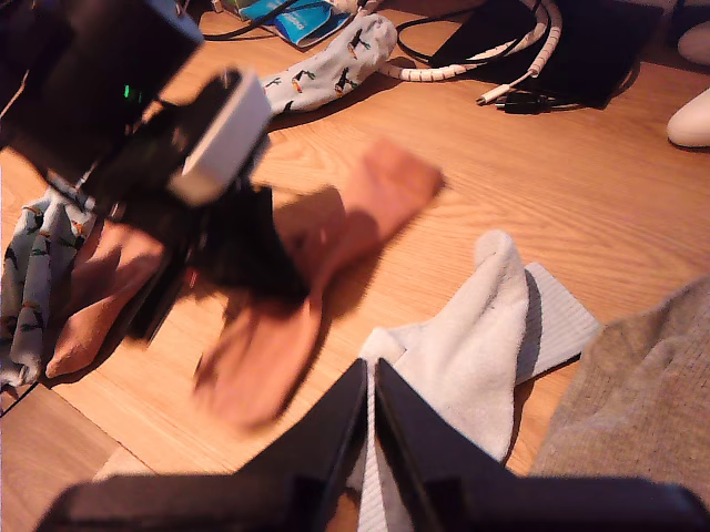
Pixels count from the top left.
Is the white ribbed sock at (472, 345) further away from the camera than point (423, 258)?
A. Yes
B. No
B
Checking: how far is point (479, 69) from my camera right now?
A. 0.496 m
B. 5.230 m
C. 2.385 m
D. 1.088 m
A
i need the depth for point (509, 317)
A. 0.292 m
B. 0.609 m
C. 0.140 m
A
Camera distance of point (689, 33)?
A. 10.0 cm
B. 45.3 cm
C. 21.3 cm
B
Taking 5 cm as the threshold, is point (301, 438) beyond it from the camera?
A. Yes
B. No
A
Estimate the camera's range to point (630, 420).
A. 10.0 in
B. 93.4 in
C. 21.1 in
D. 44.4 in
A
